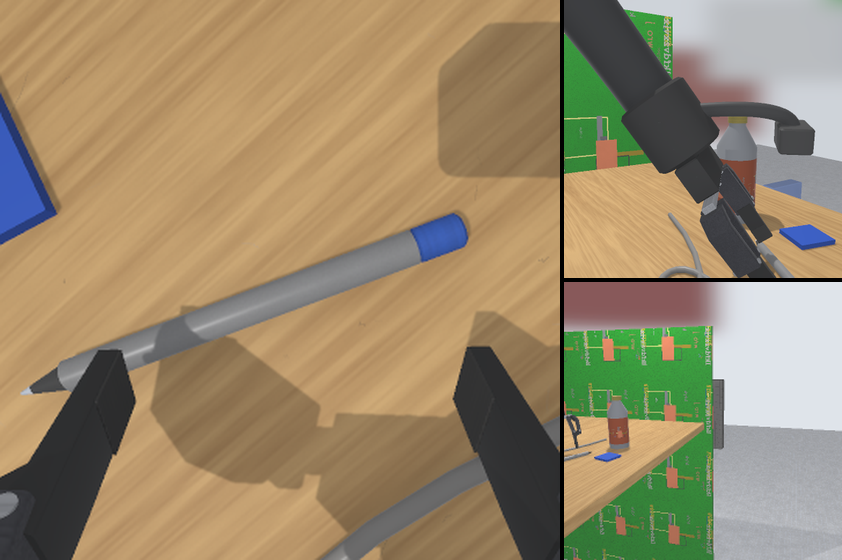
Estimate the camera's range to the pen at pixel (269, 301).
13.4 cm
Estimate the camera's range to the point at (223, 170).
15.0 cm
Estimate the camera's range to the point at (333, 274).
13.3 cm
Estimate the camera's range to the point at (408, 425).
13.7 cm
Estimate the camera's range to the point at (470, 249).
13.9 cm
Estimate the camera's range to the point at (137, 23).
15.8 cm
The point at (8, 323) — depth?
15.4 cm
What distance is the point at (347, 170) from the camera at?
14.6 cm
